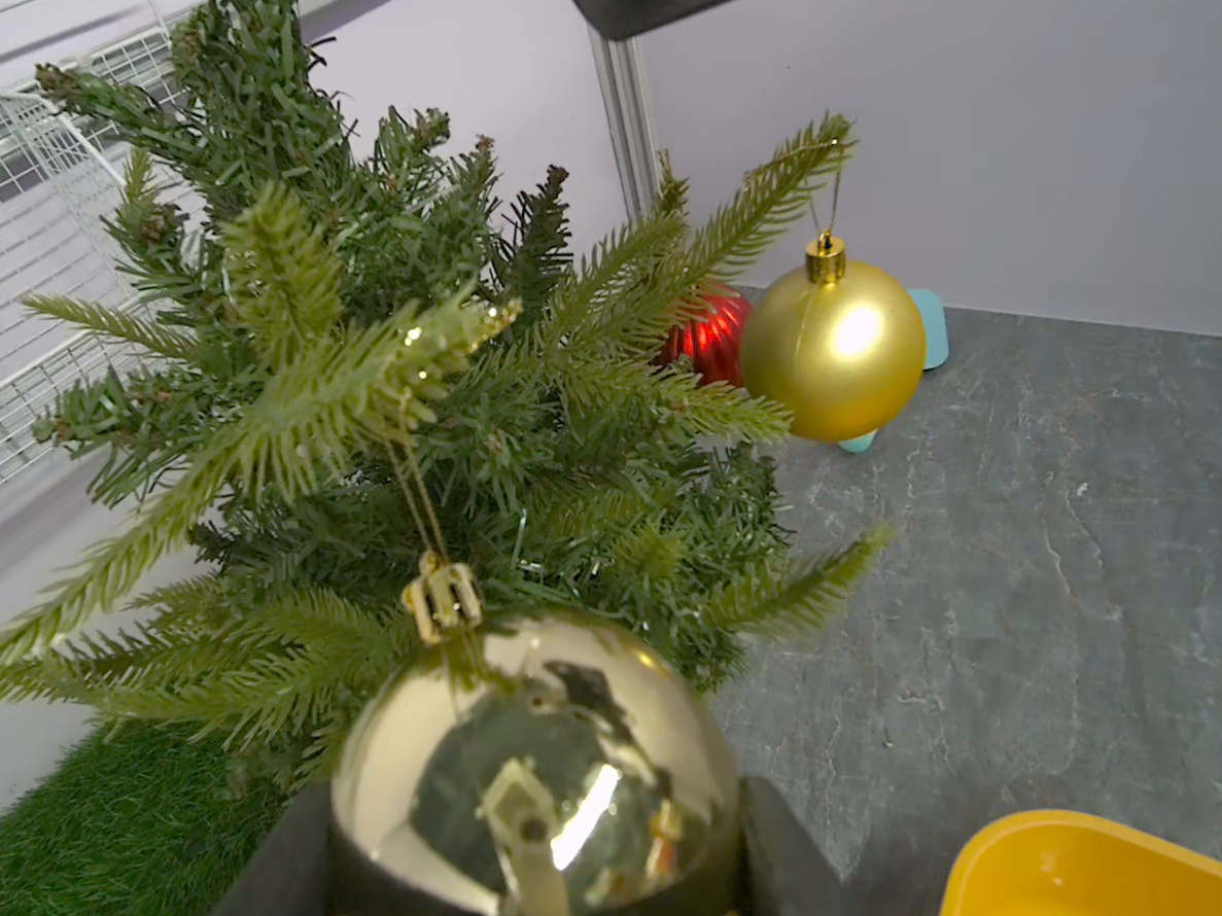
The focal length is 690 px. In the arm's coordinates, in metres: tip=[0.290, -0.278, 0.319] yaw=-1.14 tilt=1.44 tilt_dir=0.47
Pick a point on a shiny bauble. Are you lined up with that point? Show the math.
Shiny bauble: at (533, 774)
Where the gripper would land if lowered straight down: (520, 823)
Error right in the picture ≈ 0.009 m
Error up in the picture ≈ -0.009 m (measured parallel to the ground, though from here the point appears above the landing spot)
Picture right, in the arm's axes = (cos(yaw), sin(yaw)) = (cos(-1.14), sin(-1.14)) = (0.418, -0.909)
Picture up, in the arm's axes = (-sin(yaw), cos(yaw)) = (0.909, 0.418)
Move = error right × picture right + error up × picture up = 0.009 × (0.418, -0.909) + (-0.009) × (0.909, 0.418) = (-0.004, -0.012) m
Target = tip + move = (0.290, -0.278) + (-0.004, -0.012) = (0.286, -0.290) m
Distance to move = √((-0.004)² + (-0.012)²) = 0.013 m
Lined up (within 0.02 m)? 0.013 < 0.02, so yes
